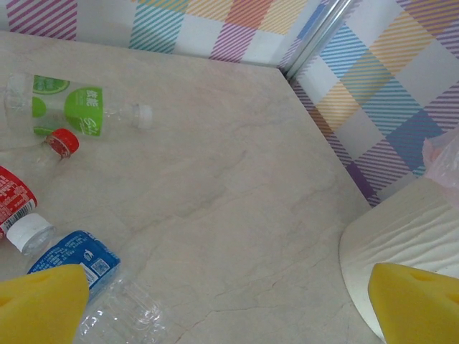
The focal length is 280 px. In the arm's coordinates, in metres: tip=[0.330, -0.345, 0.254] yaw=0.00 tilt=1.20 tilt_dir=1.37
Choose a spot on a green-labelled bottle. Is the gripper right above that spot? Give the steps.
Green-labelled bottle: pixel (72, 107)
Going straight down, the gripper lands: below the image
Gap right in the image ~ -0.109 m
Gap up in the image ~ 0.230 m
Image right, in the arm's axes = (cos(yaw), sin(yaw)) = (cos(0.00), sin(0.00)) = (1.000, 0.000)
Image up, in the arm's axes = (-sin(yaw), cos(yaw)) = (0.000, 1.000)
Move = gap right * image right + gap up * image up = -0.109 * (1.000, 0.000) + 0.230 * (0.000, 1.000) = (-0.109, 0.230) m
Goal = tip + move = (0.330, -0.345) + (-0.109, 0.230) = (0.221, -0.115) m
Distance to move = sqrt((-0.109)**2 + 0.230**2) = 0.255 m
Lined up (within 0.02 m)? 0.255 >= 0.02, so no
